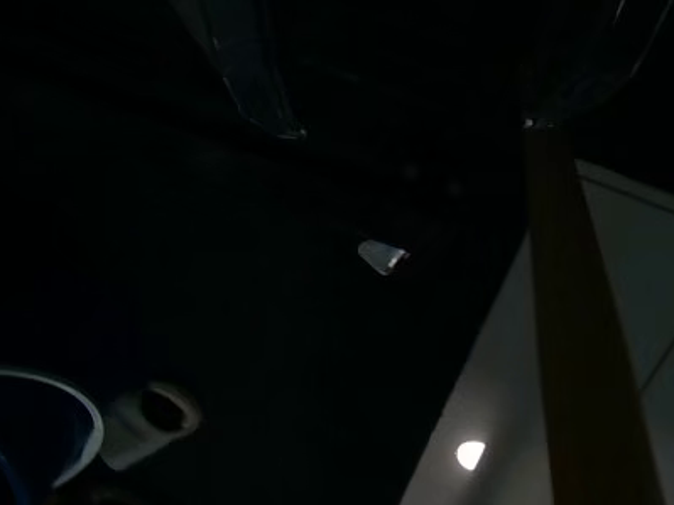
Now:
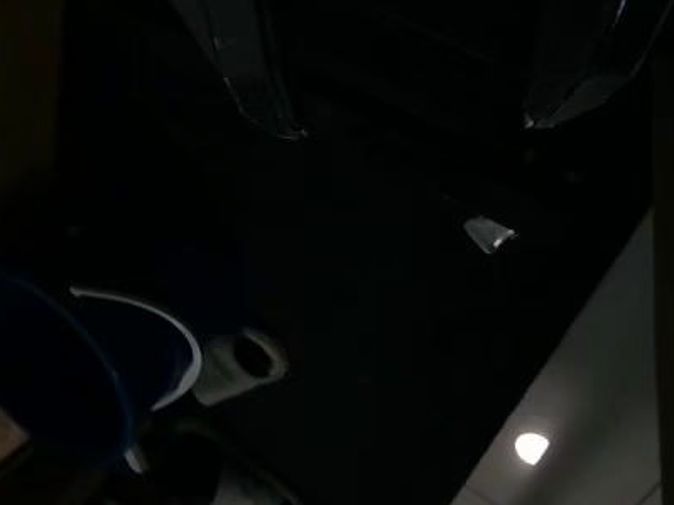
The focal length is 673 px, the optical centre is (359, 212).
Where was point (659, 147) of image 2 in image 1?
[527, 152]
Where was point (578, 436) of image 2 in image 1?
[505, 441]
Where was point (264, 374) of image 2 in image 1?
[177, 427]
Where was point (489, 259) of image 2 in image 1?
[386, 280]
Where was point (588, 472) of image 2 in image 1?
[515, 478]
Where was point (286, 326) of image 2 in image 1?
[193, 375]
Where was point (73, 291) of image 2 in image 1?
out of view
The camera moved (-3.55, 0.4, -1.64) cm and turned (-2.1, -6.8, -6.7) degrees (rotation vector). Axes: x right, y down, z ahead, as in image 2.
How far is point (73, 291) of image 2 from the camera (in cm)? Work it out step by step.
Match in image 1: out of view, so can't triangulate
Depth by eye ≈ 75.1 cm
